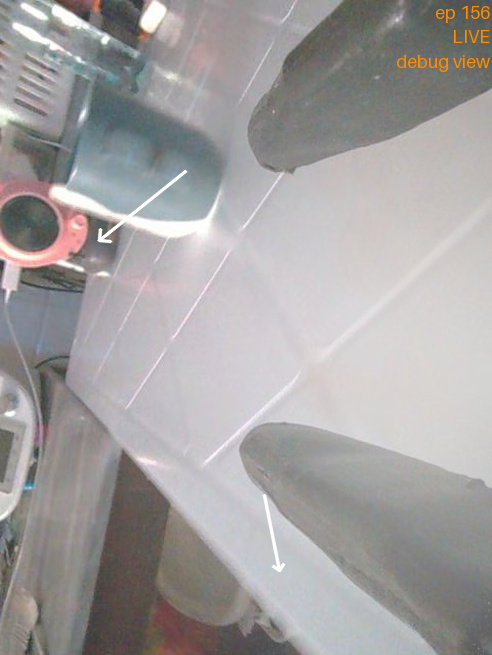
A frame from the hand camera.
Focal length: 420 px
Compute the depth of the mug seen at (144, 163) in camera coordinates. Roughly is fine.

About 10 in.

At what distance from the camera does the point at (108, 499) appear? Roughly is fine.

About 17 in.

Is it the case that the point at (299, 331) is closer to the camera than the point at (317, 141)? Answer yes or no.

No.

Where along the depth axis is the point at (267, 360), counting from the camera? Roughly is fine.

About 8 in.

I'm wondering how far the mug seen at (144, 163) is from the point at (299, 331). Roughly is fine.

About 6 in.

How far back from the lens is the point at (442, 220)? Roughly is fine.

About 5 in.

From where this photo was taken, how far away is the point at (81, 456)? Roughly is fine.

About 20 in.

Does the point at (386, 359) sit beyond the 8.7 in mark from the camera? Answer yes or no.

No.

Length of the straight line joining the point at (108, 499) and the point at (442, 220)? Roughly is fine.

About 16 in.

